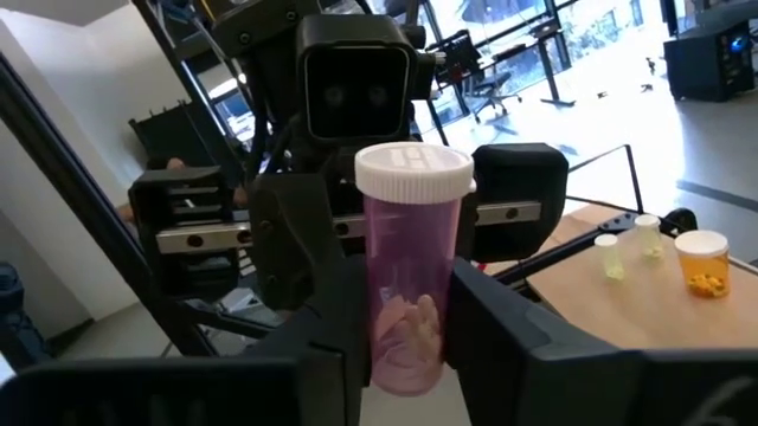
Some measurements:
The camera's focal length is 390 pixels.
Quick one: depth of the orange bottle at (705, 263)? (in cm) 41.5
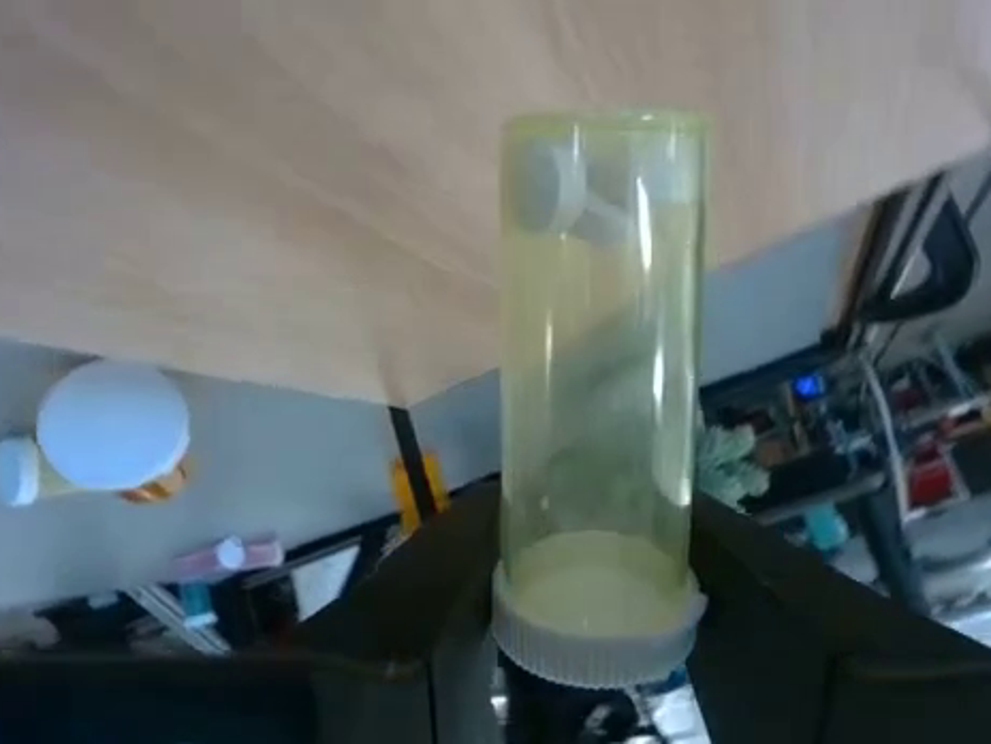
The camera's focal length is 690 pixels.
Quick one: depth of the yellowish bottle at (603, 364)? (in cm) 7.6
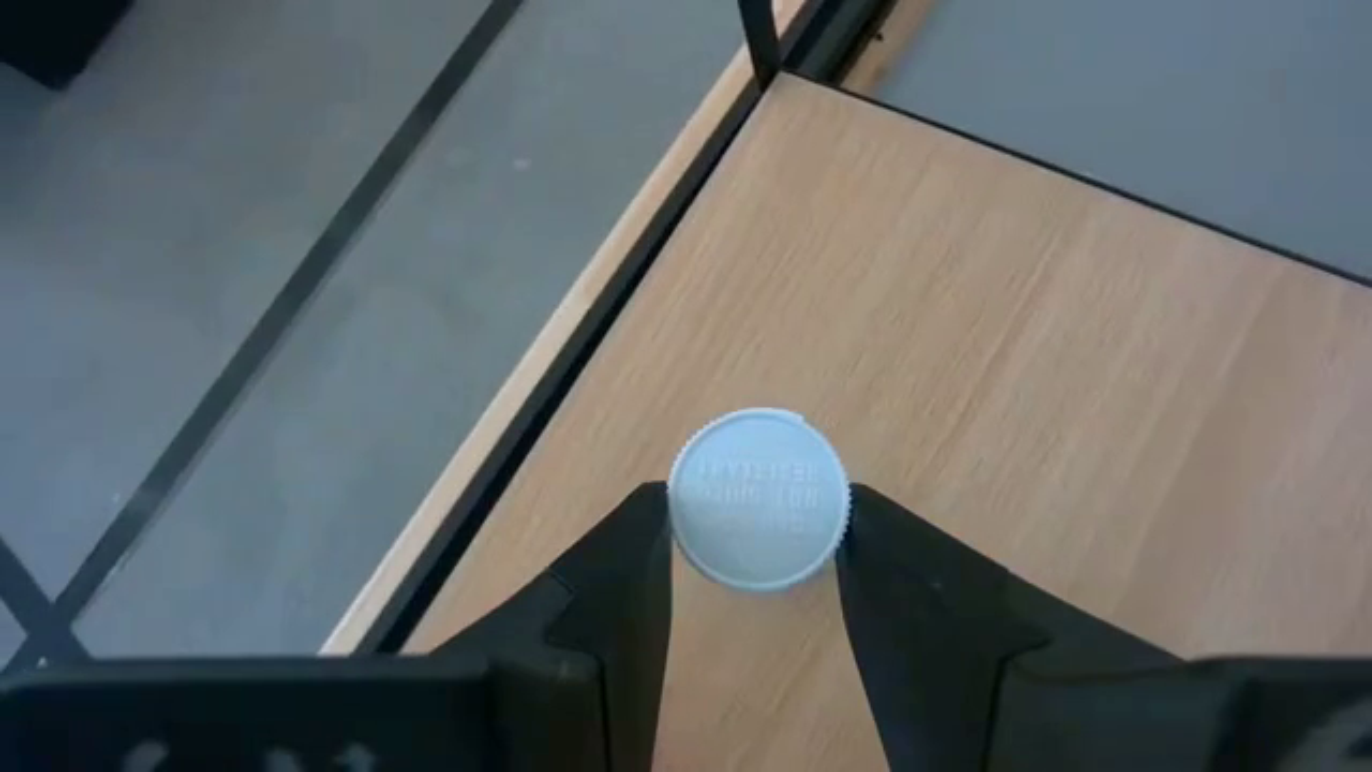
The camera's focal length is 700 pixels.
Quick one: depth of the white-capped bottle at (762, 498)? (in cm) 9.8
